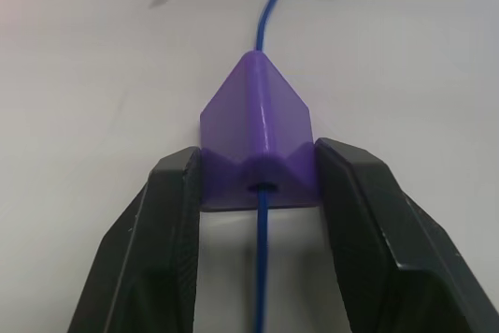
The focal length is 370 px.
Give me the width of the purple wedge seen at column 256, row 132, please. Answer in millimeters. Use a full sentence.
The purple wedge seen at column 256, row 132 is roughly 30 mm across.
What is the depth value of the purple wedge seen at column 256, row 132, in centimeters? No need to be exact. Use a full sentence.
From where the picture was taken, the purple wedge seen at column 256, row 132 is about 8 cm away.
